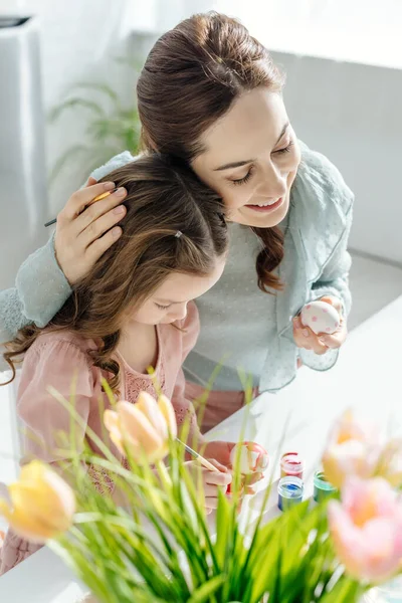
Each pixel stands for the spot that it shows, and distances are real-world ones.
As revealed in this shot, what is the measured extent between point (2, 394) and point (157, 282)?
1.01 metres

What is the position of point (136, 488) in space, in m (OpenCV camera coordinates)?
(-0.05, 0.14, 0.56)

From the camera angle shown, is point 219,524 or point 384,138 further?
point 384,138

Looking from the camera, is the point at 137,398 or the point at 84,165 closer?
the point at 137,398

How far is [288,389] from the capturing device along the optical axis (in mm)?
1310

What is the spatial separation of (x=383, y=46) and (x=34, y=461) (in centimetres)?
183

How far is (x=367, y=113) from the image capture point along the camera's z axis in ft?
6.48

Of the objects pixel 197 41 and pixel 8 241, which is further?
pixel 8 241

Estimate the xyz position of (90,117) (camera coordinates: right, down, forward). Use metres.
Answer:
(-0.39, -0.66, 2.69)

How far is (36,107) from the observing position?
2449mm

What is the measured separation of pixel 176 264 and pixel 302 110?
124 centimetres

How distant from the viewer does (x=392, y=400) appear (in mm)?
1254

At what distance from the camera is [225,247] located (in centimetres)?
107

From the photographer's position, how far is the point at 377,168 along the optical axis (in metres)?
2.01

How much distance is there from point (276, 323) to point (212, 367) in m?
0.18

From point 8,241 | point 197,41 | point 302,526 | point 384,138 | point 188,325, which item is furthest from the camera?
point 8,241

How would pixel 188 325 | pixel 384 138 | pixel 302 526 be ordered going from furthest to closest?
pixel 384 138 → pixel 188 325 → pixel 302 526

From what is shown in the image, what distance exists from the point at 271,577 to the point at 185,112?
67 centimetres

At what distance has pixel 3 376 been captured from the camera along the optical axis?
1.65 m

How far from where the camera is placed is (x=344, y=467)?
497mm

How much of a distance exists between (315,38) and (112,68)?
2.81 ft

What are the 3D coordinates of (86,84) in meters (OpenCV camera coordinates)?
(-0.40, -0.76, 2.62)

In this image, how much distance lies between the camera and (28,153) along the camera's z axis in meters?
2.49
